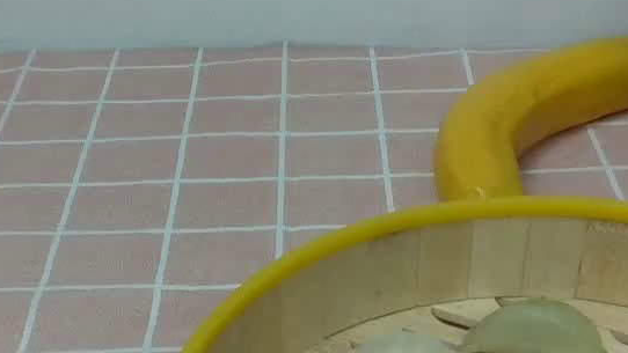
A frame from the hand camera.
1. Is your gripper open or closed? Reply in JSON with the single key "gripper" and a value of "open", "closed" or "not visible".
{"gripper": "not visible"}
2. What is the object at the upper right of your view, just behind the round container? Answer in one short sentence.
It is a banana.
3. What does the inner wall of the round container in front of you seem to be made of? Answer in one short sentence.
It seems to be made of wood or bamboo.
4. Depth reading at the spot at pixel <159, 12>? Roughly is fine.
Estimated at 555 mm.
